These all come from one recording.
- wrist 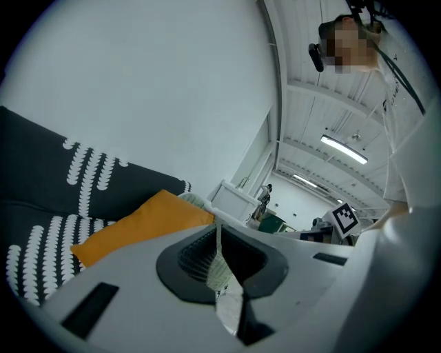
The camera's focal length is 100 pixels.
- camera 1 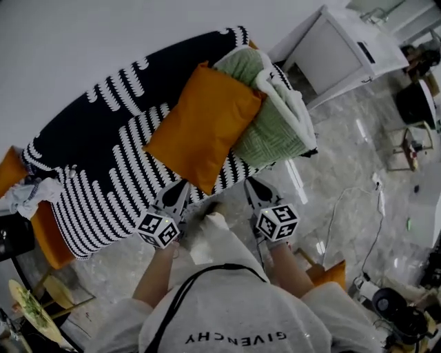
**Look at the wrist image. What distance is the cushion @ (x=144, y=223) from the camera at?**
Approx. 0.28 metres.

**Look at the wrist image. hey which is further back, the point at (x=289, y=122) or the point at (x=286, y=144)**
The point at (x=286, y=144).

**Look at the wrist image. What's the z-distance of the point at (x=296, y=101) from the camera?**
Approx. 1.49 metres.

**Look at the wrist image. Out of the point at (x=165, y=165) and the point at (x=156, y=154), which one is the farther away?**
The point at (x=165, y=165).

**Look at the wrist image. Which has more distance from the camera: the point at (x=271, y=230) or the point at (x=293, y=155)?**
The point at (x=293, y=155).

